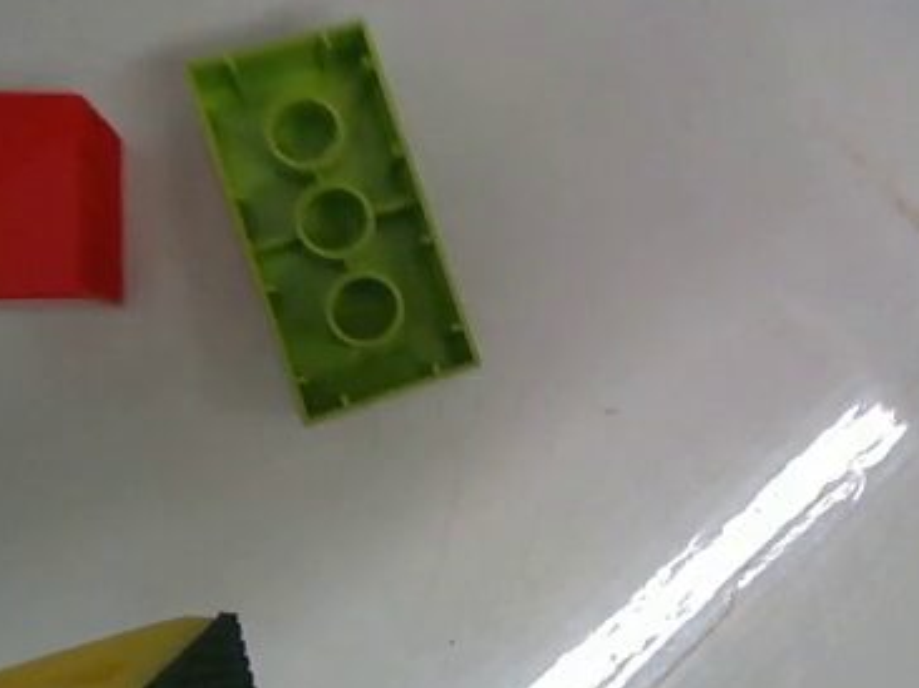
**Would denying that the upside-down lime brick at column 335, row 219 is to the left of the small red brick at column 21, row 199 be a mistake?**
no

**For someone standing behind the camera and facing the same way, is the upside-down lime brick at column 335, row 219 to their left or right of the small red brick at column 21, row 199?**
right

